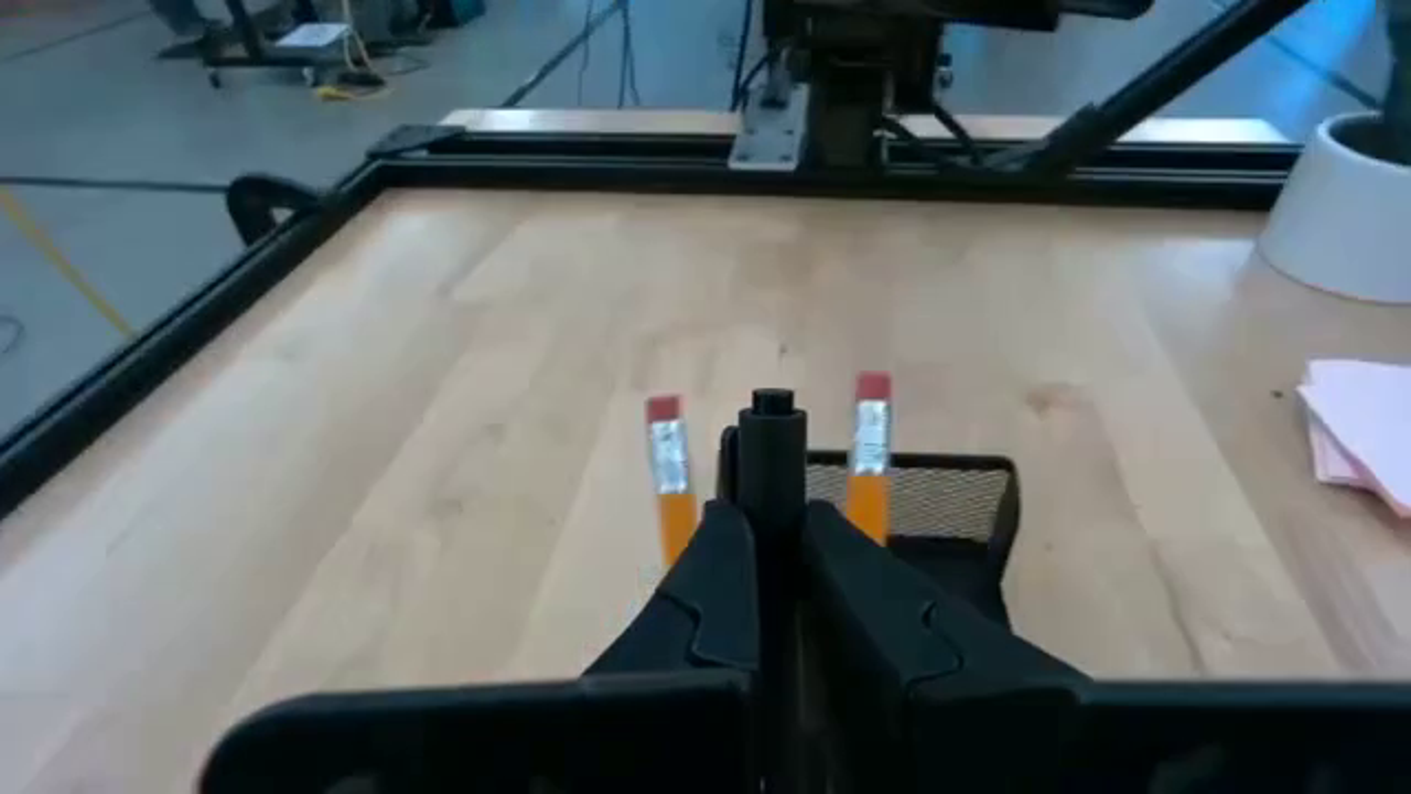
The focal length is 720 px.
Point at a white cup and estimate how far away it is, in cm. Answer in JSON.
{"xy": [1345, 210], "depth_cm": 38.3}
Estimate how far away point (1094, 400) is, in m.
0.344
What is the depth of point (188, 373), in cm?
39.5
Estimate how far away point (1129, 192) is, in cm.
48.9
